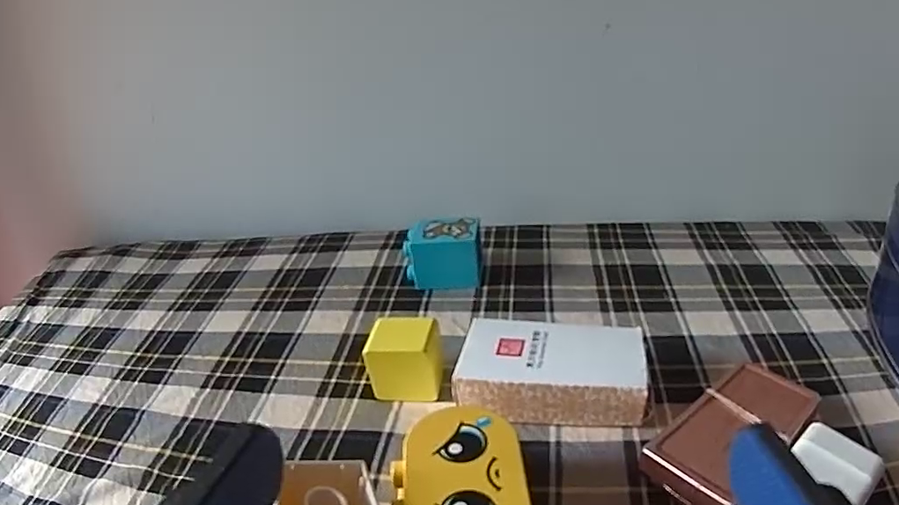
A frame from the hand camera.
If someone pokes the left side of the teal cube seen at (443, 253) from the camera's perspective, does it slide farther or closer with respect to the white charger? Answer: closer
If you trim the photo inward from its right edge, which gets cut off first, the white charger or the teal cube seen at (443, 253)? Answer: the white charger
Scanning the photo bottom row first and moving up, which gets encountered later, the yellow face block seen at (464, 492) or the yellow cube seen at (402, 358)? Answer: the yellow cube
Pulled directly away from the camera, would the teal cube seen at (443, 253) lead the way ahead of the white charger? Answer: yes
